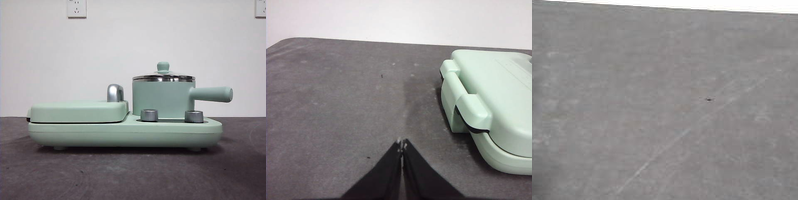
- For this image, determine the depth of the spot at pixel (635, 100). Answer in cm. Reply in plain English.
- Depth: 44.1cm.
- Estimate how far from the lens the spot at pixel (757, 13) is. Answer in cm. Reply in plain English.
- Somewhere near 70.2cm.
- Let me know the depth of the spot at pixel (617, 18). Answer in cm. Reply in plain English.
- Roughly 64.5cm from the viewpoint.
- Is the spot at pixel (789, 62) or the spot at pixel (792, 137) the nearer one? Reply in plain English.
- the spot at pixel (792, 137)
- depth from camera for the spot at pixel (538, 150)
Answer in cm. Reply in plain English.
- The camera is 35.9cm from the spot at pixel (538, 150).
